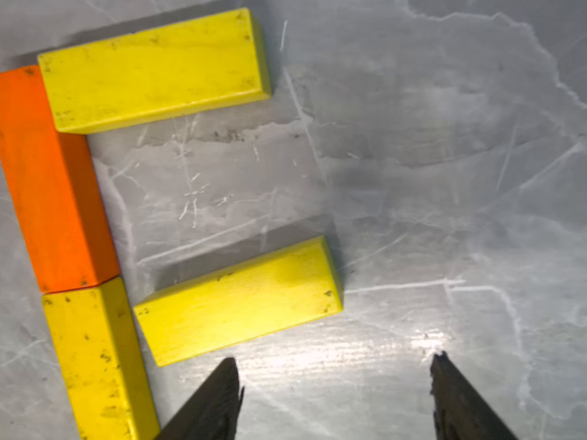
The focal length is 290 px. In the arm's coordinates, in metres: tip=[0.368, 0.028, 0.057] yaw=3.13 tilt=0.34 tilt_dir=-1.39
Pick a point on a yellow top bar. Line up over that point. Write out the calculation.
Yellow top bar: pixel (154, 70)
Going straight down, the gripper lands at: (344, 308)
Offset right in the image ≈ -0.075 m
Offset up in the image ≈ 0.097 m
Image right, in the arm's axes = (cos(yaw), sin(yaw)) = (cos(3.13), sin(3.13)) = (-1.000, 0.012)
Image up, in the arm's axes = (-sin(yaw), cos(yaw)) = (-0.012, -1.000)
Move = offset right × image right + offset up × image up = -0.075 × (-1.000, 0.012) + 0.097 × (-0.012, -1.000) = (0.074, -0.098) m
Target = tip + move = (0.368, 0.028) + (0.074, -0.098) = (0.442, -0.070) m
Length of the move = √(0.074² + (-0.098)²) = 0.123 m
Lined up to begin with (within 0.02 m)? 0.123 ≥ 0.02, so no
